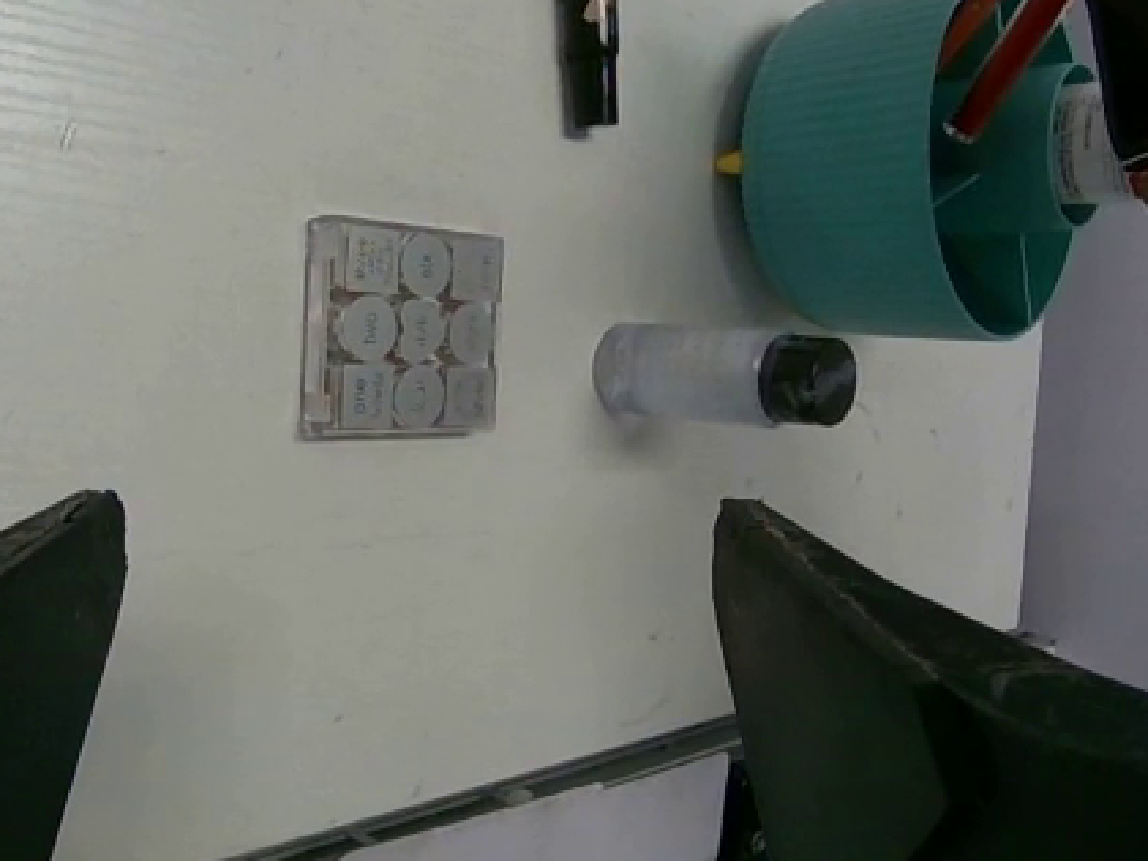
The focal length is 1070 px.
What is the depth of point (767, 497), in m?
0.49
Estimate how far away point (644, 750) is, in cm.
44.5
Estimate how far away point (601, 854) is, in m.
0.42
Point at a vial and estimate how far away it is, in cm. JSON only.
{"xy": [753, 377], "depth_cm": 35.6}
